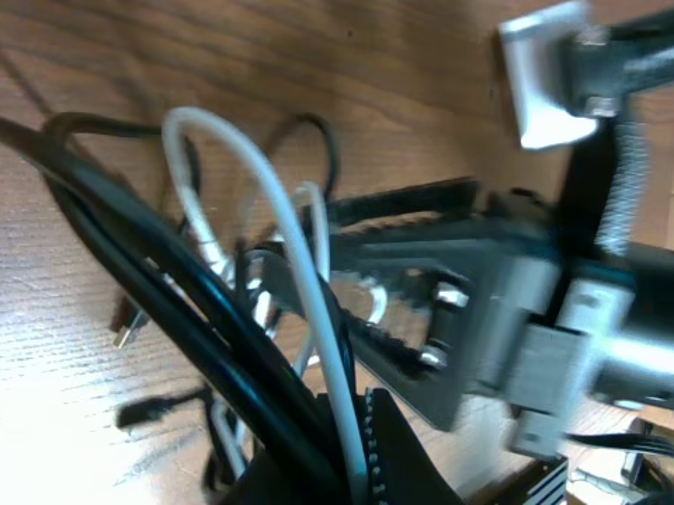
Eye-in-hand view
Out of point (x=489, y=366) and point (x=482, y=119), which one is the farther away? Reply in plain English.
Point (x=482, y=119) is further.
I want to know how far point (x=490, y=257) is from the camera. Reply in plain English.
Somewhere near 12.3 cm.
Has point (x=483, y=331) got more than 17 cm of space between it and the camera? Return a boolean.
False
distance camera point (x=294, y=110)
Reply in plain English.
Point (x=294, y=110) sits about 28.2 cm away.
